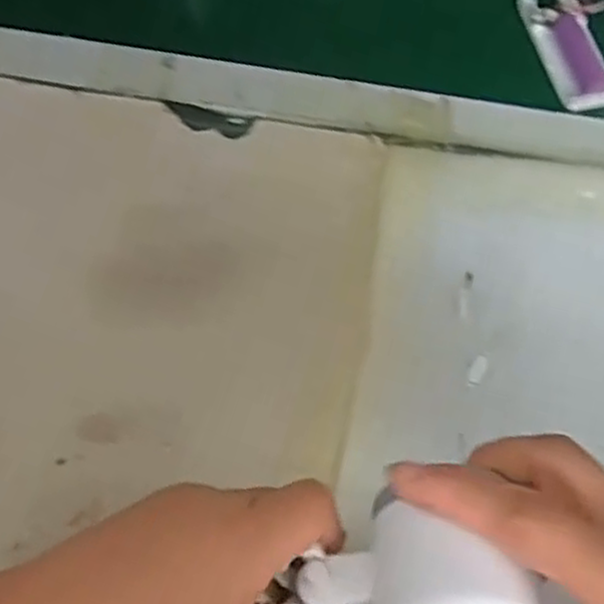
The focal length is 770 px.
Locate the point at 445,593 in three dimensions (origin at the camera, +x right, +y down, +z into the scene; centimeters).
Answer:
(4.8, 9.7, 26.1)

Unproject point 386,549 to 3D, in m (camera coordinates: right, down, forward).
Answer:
(0.030, 0.087, 0.276)

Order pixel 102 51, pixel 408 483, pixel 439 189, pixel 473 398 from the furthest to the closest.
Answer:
1. pixel 102 51
2. pixel 439 189
3. pixel 473 398
4. pixel 408 483

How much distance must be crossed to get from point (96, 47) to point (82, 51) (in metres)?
0.01

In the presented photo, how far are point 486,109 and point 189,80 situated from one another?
19.6 centimetres

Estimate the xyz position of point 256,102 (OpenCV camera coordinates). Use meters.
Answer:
(-0.030, -0.131, 0.498)

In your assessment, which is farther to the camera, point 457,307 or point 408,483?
point 457,307

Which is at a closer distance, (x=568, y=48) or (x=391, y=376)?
(x=391, y=376)

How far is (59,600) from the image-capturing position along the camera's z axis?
26.6 centimetres

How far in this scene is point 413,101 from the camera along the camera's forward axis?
48.8 cm

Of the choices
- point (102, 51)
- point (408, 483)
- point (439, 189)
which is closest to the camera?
point (408, 483)

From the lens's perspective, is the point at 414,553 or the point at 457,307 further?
the point at 457,307

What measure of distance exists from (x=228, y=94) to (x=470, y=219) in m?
0.18

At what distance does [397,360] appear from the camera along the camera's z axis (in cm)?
41.8

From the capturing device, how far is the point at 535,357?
0.42m

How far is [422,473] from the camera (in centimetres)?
26.5

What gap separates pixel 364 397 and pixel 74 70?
0.29 m

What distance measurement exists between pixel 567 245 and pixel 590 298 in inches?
1.34

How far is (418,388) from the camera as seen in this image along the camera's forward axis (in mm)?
410

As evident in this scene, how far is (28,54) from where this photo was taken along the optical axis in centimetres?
51.6

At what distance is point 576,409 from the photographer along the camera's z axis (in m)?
0.41

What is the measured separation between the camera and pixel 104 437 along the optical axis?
0.41 m

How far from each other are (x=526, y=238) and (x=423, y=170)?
0.246ft
